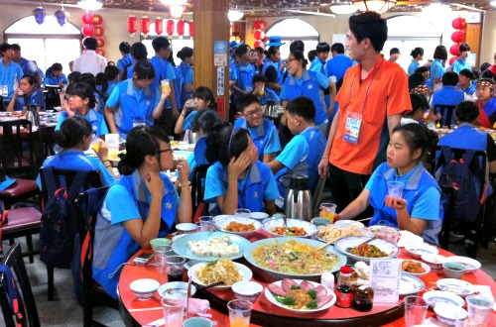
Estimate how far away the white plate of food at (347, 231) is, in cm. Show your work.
Opposite edges: (316, 236), (366, 228)
True size ≈ 23.0 cm
Size in pixels = sqrt((366 - 316)^2 + (236 - 228)^2) = 51 px
Focal length ≈ 500 px
Distance = focal length * true size / size in pixels = 500 * 23.0 / 51 = 225.5 cm
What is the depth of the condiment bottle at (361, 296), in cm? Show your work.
Opposite edges: (362, 284), (362, 311)
True size ≈ 8.8 cm
Size in pixels = 311 - 284 = 27 px
Distance = focal length * true size / size in pixels = 500 * 8.8 / 27 = 163.0 cm
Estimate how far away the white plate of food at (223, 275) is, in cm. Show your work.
Opposite edges: (187, 273), (252, 273)
True size ≈ 23.4 cm
Size in pixels = 252 - 187 = 65 px
Distance = focal length * true size / size in pixels = 500 * 23.4 / 65 = 180.0 cm
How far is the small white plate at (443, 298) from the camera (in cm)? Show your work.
Opposite edges: (423, 299), (463, 299)
True size ≈ 13.9 cm
Size in pixels = 463 - 423 = 40 px
Distance = focal length * true size / size in pixels = 500 * 13.9 / 40 = 173.8 cm
